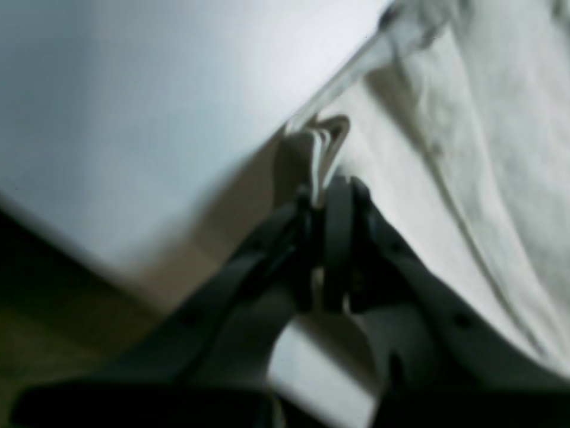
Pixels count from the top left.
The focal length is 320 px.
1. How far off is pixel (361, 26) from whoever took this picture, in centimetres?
14.0
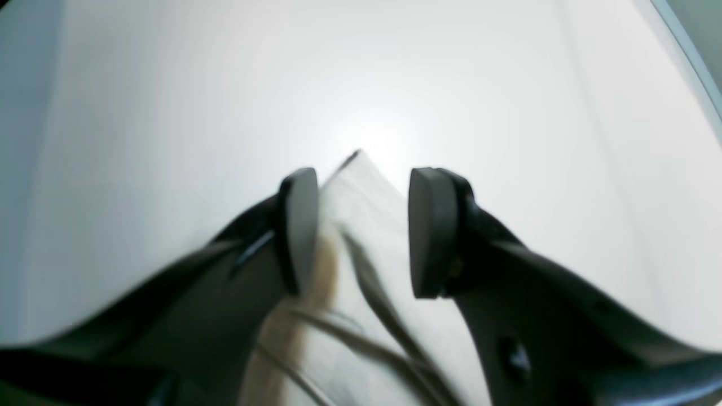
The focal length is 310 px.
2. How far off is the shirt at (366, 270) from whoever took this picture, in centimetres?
19.2
